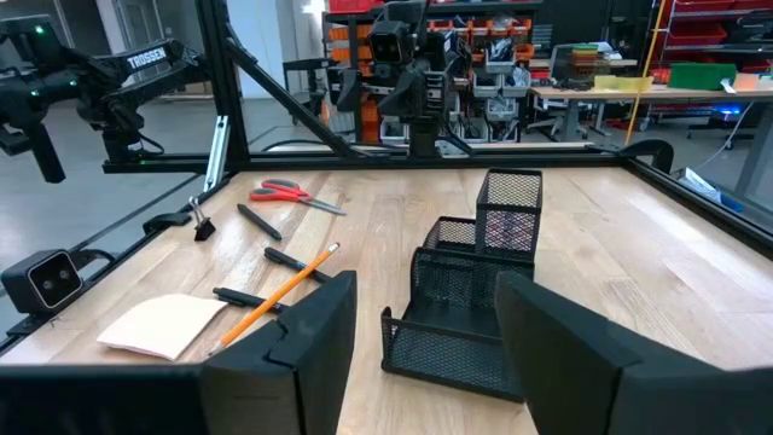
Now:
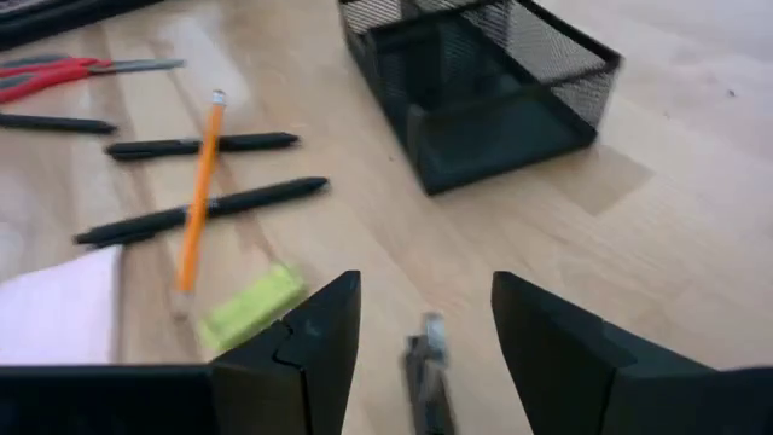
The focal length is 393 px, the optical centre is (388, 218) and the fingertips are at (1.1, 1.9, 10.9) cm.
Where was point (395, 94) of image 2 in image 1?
[422, 295]
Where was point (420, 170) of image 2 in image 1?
[384, 351]
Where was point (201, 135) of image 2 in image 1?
[308, 264]
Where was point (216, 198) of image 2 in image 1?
[281, 303]
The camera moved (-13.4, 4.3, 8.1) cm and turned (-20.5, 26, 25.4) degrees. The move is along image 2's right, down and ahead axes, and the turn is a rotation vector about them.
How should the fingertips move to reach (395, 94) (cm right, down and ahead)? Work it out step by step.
Match in image 1: (422, 295)
Lens distortion: small
Corrected for the turn = (422, 295) rotated by (20.5, -26, -25.4) degrees = (241, 174)
Parallax in x = 241 - 395 = -154 px
Pixels from centre = 241 - 388 = -147 px
Depth = (focal length * move right - pixels from centre * move ahead) / parallax = (393 * (-13.4) - (-147) * 8.1) / (-154) = (-5266.2 - (-1190.7)) / (-154) = -4075.5 / (-154) = 26.5 cm
Right of the camera = (x - centre x) * depth / focal length = (395 - 388) * 26.5 / 393 = 0.5 cm
Down from the camera = (y - centre y) * depth / focal length = (94 - 218) * 26.5 / 393 = -8.4 cm
Offset = (right, down, depth) - fingertips = (0.5, -8.4, 26.5) - (1.1, 1.9, 10.9) = (-0.6, -10.3, 15.6) cm
Between the fingers? no
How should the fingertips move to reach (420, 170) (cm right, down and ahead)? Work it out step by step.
Match in image 1: (384, 351)
Lens distortion: small
Corrected for the turn = (384, 351) rotated by (20.5, -26, -25.4) degrees = (232, 242)
Parallax in x = 232 - 420 = -188 px
Pixels from centre = 232 - 388 = -156 px
Depth = (focal length * move right - pixels from centre * move ahead) / parallax = (393 * (-13.4) - (-156) * 8.1) / (-188) = (-5266.2 - (-1263.6)) / (-188) = -4002.6 / (-188) = 21.3 cm
Right of the camera = (x - centre x) * depth / focal length = (420 - 388) * 21.3 / 393 = 1.7 cm
Down from the camera = (y - centre y) * depth / focal length = (170 - 218) * 21.3 / 393 = -2.6 cm
Offset = (right, down, depth) - fingertips = (1.7, -2.6, 21.3) - (1.1, 1.9, 10.9) = (0.6, -4.5, 10.4) cm
Between the fingers? no
